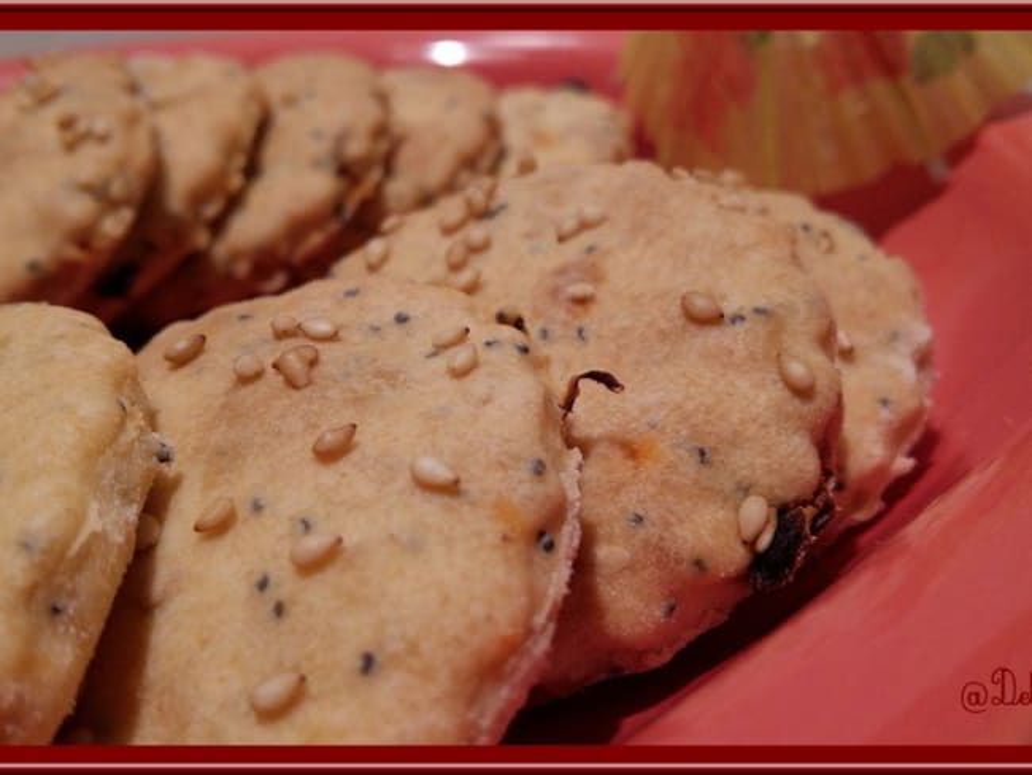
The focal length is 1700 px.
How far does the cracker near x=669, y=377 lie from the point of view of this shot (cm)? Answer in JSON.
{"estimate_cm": 14.6}
